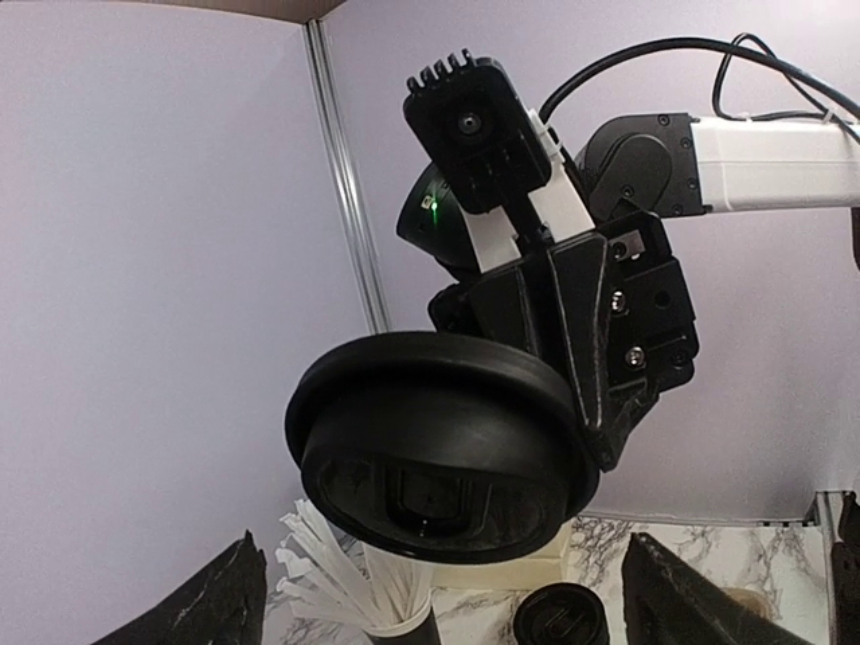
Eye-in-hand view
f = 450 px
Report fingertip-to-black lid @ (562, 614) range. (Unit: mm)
Approx. 388 millimeters
